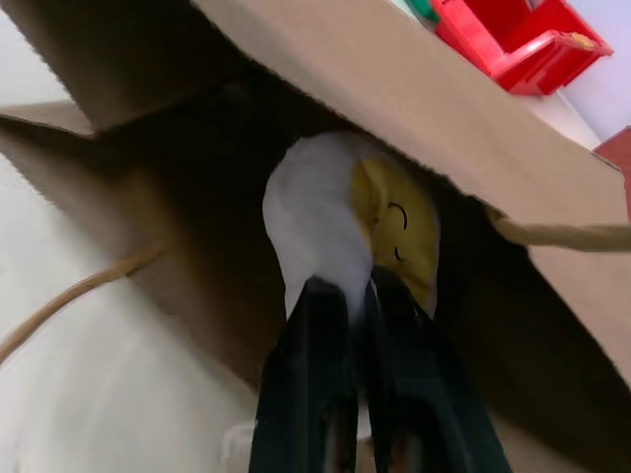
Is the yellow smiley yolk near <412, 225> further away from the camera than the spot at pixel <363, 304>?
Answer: yes
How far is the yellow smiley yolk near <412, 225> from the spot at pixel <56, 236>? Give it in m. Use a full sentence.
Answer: The yellow smiley yolk near <412, 225> and the spot at pixel <56, 236> sit about 0.132 m from each other.
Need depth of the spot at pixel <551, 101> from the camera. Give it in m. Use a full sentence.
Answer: The z-distance from the camera to the spot at pixel <551, 101> is 0.534 m.
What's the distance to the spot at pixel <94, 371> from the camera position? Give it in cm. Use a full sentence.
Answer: The distance from the camera to the spot at pixel <94, 371> is 13.6 cm.
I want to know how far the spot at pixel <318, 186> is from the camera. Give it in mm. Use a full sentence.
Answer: The camera sees the spot at pixel <318, 186> at a depth of 97 mm.
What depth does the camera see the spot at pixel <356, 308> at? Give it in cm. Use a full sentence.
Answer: The spot at pixel <356, 308> has a depth from the camera of 7.8 cm.
